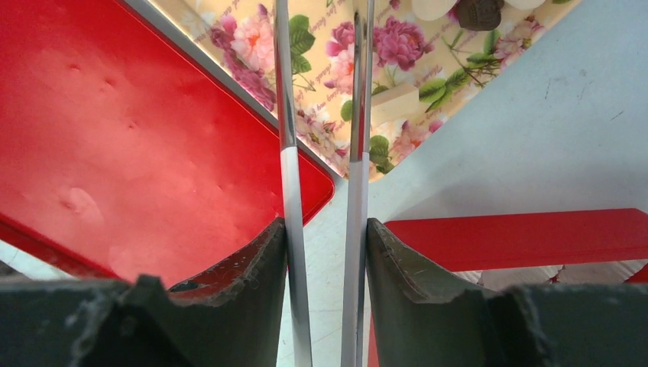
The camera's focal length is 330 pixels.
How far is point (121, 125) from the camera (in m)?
0.23
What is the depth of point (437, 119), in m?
0.23
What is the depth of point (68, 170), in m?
0.24
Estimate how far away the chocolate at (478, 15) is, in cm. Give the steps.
True size ≈ 2.6 cm
Endpoints: (456, 15), (500, 15)
Apparent size = 500 − 456 = 44 px
Depth = focal length × true size ÷ apparent size = 330 × 2.6 ÷ 44 = 19.5 cm
